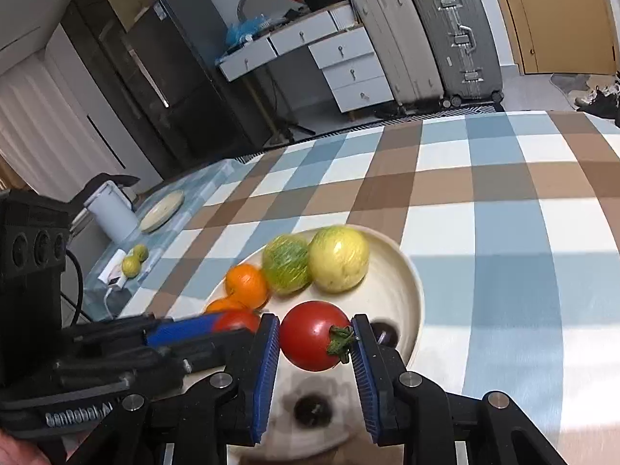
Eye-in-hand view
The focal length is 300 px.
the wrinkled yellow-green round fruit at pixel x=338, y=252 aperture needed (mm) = 46
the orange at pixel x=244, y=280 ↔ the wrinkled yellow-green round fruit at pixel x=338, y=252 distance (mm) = 89
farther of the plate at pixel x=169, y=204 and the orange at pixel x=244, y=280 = plate
